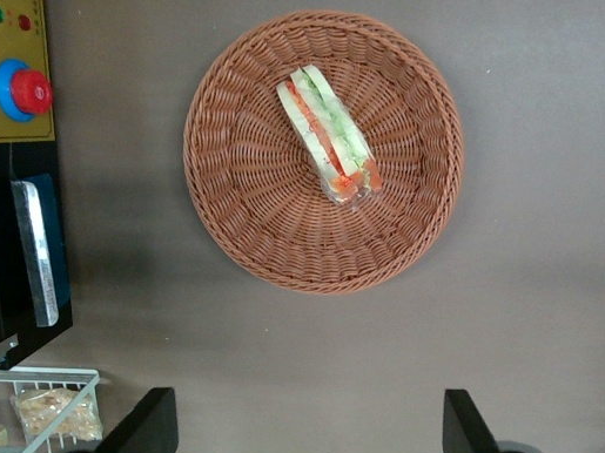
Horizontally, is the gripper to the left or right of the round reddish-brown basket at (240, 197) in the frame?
right
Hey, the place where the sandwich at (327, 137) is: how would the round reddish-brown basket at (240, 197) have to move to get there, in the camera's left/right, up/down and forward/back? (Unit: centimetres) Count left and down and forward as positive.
(-10.6, -4.4, -10.5)
